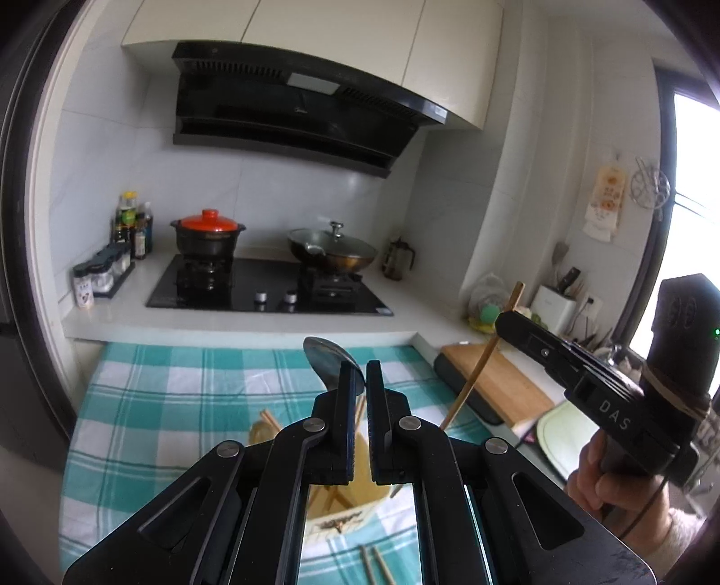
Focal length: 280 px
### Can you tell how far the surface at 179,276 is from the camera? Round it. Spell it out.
Seventy-two centimetres

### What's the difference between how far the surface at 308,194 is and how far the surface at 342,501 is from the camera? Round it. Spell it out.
Seventy-eight centimetres

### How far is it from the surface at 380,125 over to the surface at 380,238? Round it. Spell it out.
Fifty-six centimetres

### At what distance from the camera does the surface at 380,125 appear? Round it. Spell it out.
Ninety centimetres

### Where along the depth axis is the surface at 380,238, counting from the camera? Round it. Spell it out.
One hundred thirty-three centimetres

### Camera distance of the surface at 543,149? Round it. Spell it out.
Seventy-nine centimetres

